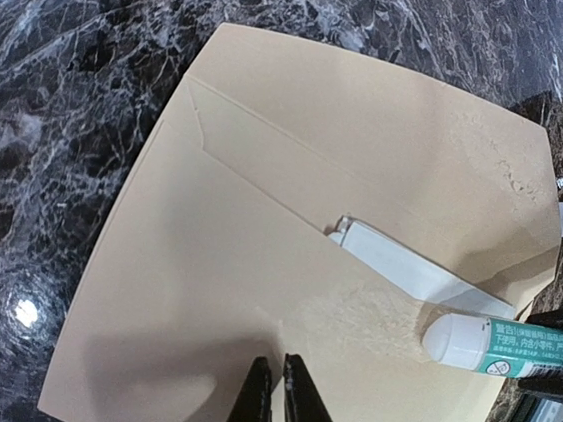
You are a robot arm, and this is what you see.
- Test item: indicate whether the white glue stick at column 495, row 346 is located left or right of the gripper. Tell me briefly.
- Confirmed: right.
- What distance along the pointing axis separates the jaws from the envelope? Tell me briefly.
- Around 0.036 m forward.
- Which way is the white cap at column 455, row 341 from the fingertips, left or right, and how far? Tell me briefly.
- From here, 0.066 m right.
- how much further forward from the gripper tips to the white cap at column 455, row 341
Tell me briefly.
- Approx. 0.011 m.
- Before grasping the envelope, what lateral and vertical alignment move is needed? Answer in a sentence.
- Correction is 0.001 m right and 0.060 m up.
- How far is the white glue stick at column 495, row 346 from the tool's pointing line, up or down, in the wrist camera image? Answer in a sentence.
- Jog 0.007 m down.
